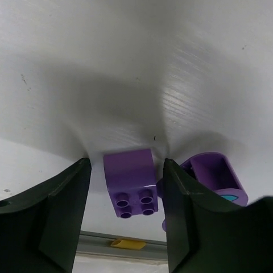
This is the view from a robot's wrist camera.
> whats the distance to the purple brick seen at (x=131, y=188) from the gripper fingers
0.020 m.
